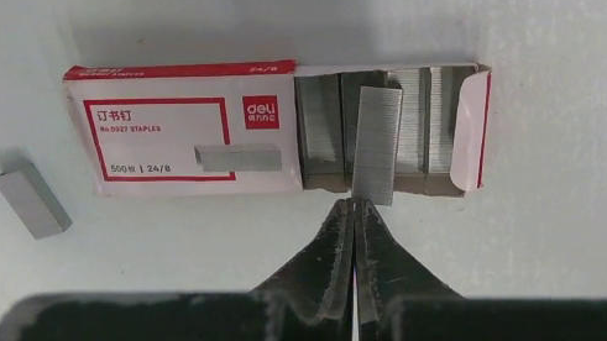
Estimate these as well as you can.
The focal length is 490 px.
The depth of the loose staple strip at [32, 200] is 165 mm.
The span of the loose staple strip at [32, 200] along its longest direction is 29 mm.
